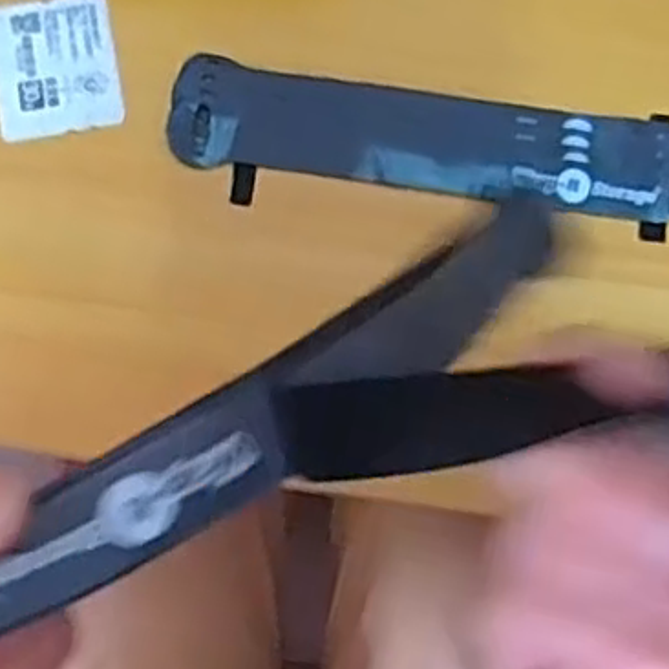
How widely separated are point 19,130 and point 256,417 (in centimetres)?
26.2

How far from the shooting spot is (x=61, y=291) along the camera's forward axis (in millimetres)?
420

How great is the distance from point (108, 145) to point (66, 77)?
36mm

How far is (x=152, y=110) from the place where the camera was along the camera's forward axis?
44.4cm

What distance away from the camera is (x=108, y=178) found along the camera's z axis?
0.43 metres

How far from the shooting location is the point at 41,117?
17.36 inches

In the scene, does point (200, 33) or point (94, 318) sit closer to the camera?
point (94, 318)

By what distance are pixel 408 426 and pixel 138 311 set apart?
22.1cm

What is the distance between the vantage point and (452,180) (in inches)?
17.19

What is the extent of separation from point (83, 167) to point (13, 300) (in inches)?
2.35

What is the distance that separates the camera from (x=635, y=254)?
43.3cm

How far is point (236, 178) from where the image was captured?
438 millimetres

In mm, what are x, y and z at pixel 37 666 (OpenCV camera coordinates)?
(-62, 69, 230)

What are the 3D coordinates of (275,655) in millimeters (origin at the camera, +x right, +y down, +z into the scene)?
(-29, 156, 539)

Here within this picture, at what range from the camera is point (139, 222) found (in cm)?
42.9

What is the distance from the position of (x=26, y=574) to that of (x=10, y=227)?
24.9 cm

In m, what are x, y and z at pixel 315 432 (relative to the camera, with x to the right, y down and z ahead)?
(-0.004, 0.019, 0.221)

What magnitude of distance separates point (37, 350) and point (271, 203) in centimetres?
10.7

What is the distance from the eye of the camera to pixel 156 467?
216 mm
